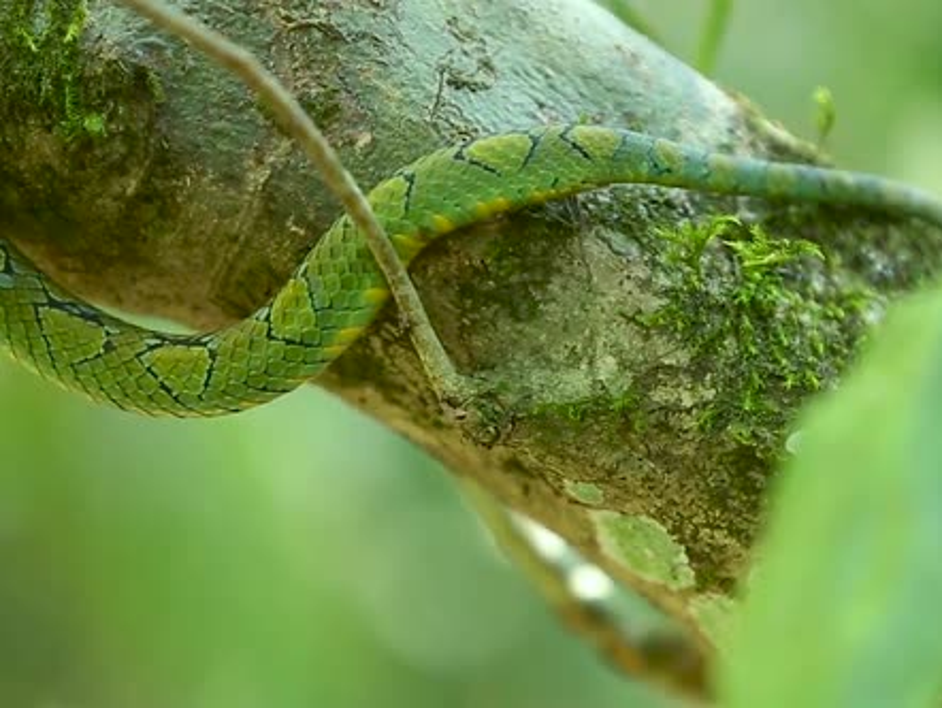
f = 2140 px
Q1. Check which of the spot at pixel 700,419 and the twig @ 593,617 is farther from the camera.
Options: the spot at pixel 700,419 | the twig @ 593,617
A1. the twig @ 593,617

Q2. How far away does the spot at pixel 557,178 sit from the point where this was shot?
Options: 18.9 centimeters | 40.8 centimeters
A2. 40.8 centimeters

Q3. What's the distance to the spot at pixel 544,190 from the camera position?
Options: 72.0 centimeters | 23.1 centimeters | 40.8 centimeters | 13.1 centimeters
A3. 40.8 centimeters

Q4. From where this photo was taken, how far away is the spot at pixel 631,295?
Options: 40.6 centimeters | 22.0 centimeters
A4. 40.6 centimeters

